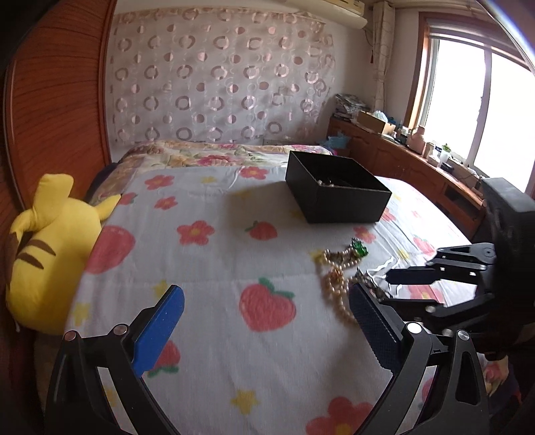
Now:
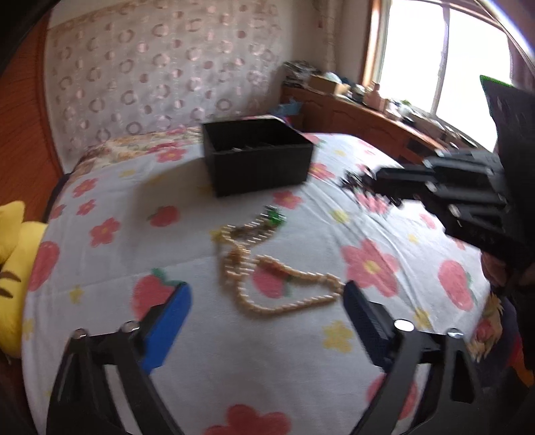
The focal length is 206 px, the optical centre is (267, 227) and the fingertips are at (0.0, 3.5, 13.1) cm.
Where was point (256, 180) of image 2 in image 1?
[343, 214]
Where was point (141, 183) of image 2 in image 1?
[228, 193]
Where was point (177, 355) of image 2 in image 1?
[289, 356]
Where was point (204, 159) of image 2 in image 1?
[287, 184]
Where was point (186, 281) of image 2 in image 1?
[294, 293]
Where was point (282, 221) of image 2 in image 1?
[366, 252]
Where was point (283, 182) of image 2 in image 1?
[362, 219]
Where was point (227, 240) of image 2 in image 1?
[328, 262]
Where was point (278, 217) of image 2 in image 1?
[363, 249]
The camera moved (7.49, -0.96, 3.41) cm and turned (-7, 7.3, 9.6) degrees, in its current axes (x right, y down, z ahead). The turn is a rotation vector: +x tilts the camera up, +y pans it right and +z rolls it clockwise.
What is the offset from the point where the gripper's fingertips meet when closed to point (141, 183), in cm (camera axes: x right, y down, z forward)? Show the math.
Match in image 1: (228, 193)
Lens distortion: too large to triangulate
Estimated depth ≈ 25.0 cm
Right of the camera ≈ -18.0 cm
Down from the camera ≈ -6.3 cm
From the fingertips = (right, down, depth) - fingertips = (-18.0, -6.3, 25.0) - (0.0, 3.5, 13.1) = (-18.0, -9.8, 11.9) cm
Between the fingers? no
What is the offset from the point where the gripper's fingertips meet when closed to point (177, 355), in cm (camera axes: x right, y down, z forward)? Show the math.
Match in image 1: (289, 356)
Lens distortion: too large to triangulate
Estimated depth ≈ 11.2 cm
Right of the camera ≈ -6.2 cm
Down from the camera ≈ 8.8 cm
From the fingertips = (right, down, depth) - fingertips = (-6.2, 8.8, 11.2) - (0.0, 3.5, 13.1) = (-6.2, 5.3, -1.9) cm
Between the fingers? no
